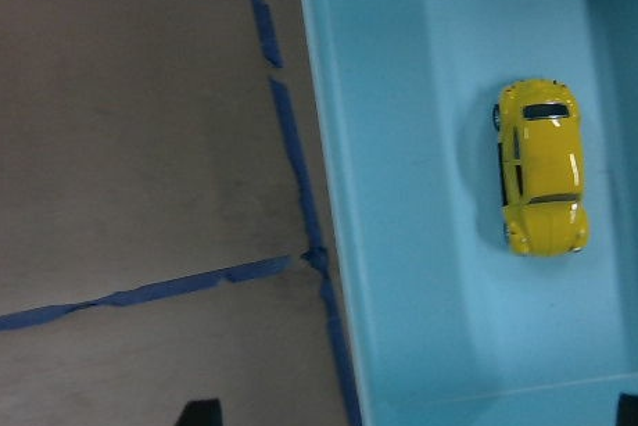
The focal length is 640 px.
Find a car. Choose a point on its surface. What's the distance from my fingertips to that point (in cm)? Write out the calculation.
Where the fingertips would meet: at (416, 416), depth ≈ 16.0 cm
Car: at (536, 115), depth ≈ 36.0 cm
Forward = object depth - fingertip depth = 36.0 - 16.0 = 20.0 cm
Right of the fingertips ≈ 8.1 cm
Down from the fingertips ≈ -9.3 cm
Total distance = √(forward² + right² + down²) = √(20.0² + 8.1² + (-9.3)²) = 23.5 cm
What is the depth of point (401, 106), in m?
0.390
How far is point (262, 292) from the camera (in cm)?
39.9
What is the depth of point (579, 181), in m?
0.360
